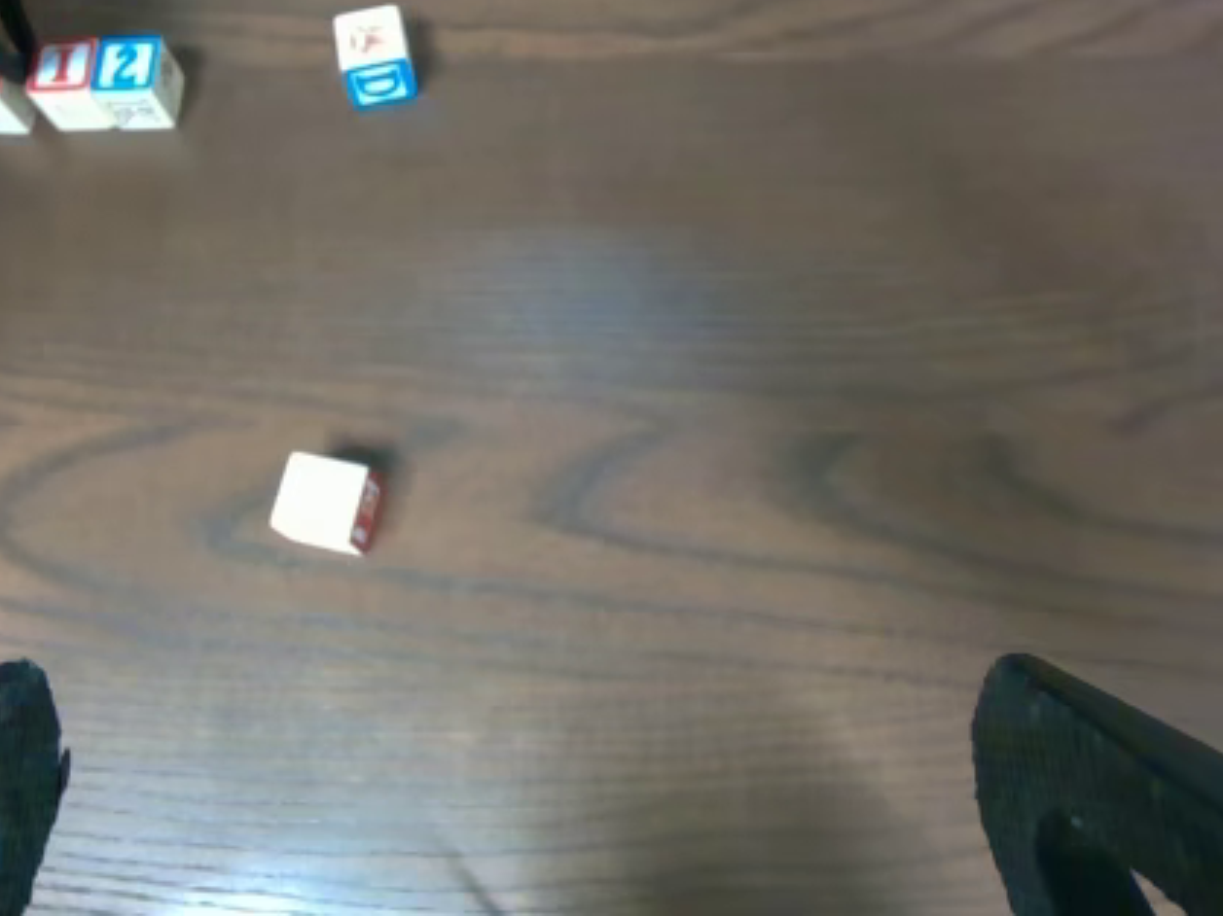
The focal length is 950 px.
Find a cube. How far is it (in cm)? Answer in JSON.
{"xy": [372, 30], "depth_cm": 42.2}
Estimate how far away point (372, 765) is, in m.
0.35
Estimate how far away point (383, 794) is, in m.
0.34
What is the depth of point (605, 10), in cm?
45.2
